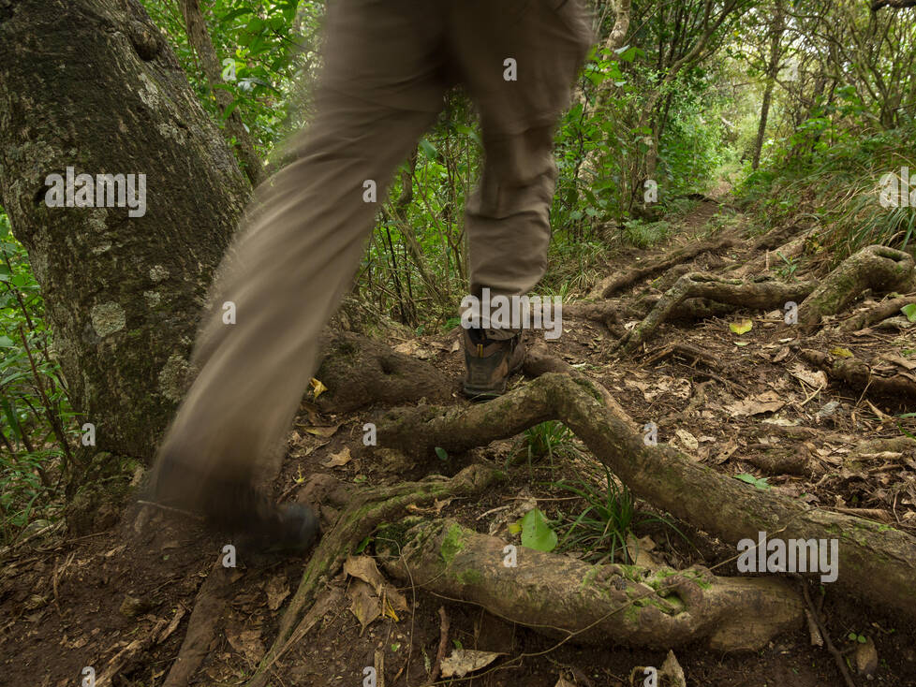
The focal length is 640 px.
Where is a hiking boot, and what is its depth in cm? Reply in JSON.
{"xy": [234, 509], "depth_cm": 93.1}
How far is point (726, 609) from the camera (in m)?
1.074
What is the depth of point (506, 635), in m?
1.148
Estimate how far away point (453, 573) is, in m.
1.180
